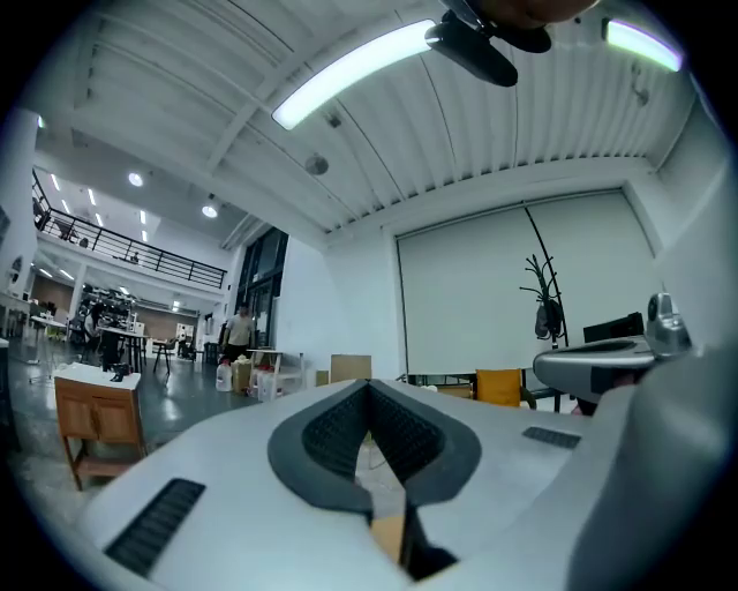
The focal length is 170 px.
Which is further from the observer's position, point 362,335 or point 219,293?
point 219,293

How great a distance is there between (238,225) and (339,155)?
5225 millimetres

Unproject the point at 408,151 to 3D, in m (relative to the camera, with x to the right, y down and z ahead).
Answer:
(0.427, -1.479, 1.488)

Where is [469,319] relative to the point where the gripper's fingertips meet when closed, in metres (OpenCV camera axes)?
(1.118, 0.217, 1.643)

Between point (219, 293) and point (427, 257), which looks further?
point (219, 293)

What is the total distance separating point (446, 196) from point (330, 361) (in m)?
2.638

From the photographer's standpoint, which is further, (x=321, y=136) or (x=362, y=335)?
(x=362, y=335)

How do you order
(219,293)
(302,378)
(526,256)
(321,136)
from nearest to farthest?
(321,136)
(526,256)
(302,378)
(219,293)

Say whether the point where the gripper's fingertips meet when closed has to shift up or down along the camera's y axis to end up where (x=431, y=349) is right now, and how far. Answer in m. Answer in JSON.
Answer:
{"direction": "down", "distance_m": 0.573}

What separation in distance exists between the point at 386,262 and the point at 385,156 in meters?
1.238

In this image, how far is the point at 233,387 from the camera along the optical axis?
231.9 centimetres

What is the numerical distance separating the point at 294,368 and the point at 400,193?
2.912m

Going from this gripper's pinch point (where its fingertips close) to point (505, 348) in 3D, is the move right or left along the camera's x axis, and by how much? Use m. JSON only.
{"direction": "right", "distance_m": 1.417}

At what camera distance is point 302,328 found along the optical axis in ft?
9.022

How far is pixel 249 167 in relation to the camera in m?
1.459

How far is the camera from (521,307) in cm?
148.7

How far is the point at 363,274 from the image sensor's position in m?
2.369

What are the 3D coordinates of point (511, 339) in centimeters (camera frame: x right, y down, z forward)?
(148.4, 46.8, 147.5)

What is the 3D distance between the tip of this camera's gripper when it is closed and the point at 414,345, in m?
2.046

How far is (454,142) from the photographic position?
132.8cm

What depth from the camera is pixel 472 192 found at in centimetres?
171.9

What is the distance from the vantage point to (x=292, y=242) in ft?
11.711

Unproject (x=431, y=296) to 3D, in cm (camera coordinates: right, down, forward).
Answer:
(77.7, 1.8, 203.7)

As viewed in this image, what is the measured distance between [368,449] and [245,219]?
6.434 m

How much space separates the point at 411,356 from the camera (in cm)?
198.6

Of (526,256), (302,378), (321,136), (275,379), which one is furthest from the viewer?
(302,378)

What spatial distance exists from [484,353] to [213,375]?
16.885ft
